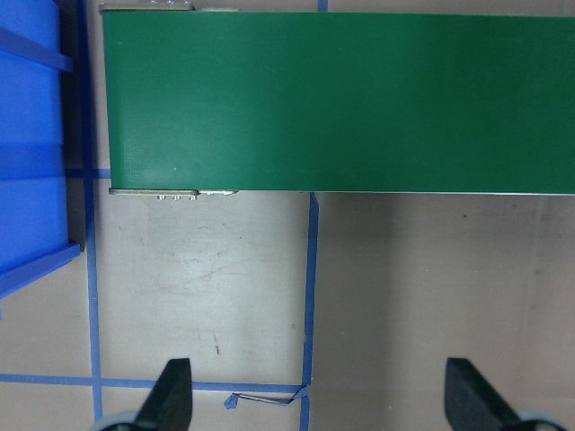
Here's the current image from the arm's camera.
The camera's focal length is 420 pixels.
Which of the spot at (140, 68) or the spot at (111, 324) is the shorter distance from the camera? Tell me briefly. The spot at (140, 68) is the nearer one.
how far apart the spot at (562, 392) and the spot at (111, 324)
Tell me briefly. 521 millimeters
Work out how far the spot at (207, 347) is from the camera's viewpoint. Tell me briefly. I'd say 472 millimeters.
Would you say the spot at (404, 153) or the spot at (67, 139) is farther from the camera? Tell me briefly. The more distant is the spot at (67, 139).
In this picture, how far from the camera is the spot at (562, 392)? Tell me briefly. 477 millimeters.
Say whether the spot at (484, 71) is located less than 750 millimeters from the camera that shot this. yep
